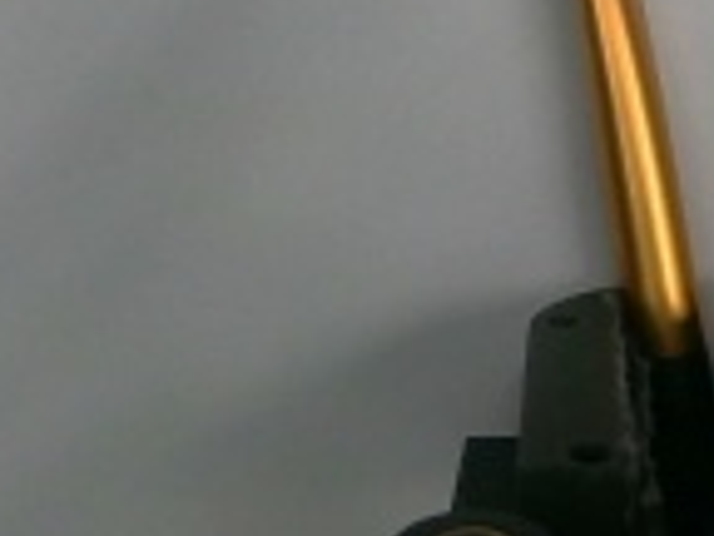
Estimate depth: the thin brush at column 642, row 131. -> around 9.8 centimeters
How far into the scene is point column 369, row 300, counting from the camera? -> around 10.7 centimeters
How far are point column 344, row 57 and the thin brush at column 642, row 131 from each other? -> around 2.9 centimeters
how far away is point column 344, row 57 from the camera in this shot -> around 10.6 centimeters
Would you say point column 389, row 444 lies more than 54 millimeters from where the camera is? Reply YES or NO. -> YES
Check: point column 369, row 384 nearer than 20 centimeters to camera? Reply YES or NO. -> YES
